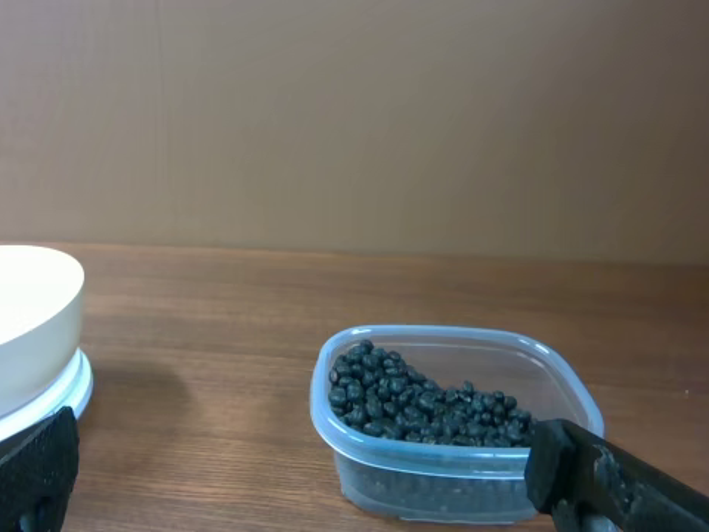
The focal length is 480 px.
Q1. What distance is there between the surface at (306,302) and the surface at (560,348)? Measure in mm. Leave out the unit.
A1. 250

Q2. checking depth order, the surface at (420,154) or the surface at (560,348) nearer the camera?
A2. surface at (560,348)

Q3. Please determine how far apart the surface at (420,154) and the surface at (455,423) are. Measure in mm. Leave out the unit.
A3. 374

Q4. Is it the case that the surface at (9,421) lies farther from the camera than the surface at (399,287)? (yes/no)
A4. No.

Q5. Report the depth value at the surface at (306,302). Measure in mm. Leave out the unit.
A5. 512

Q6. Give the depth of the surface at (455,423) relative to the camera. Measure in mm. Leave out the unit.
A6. 290

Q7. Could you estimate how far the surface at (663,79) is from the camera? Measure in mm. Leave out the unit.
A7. 556

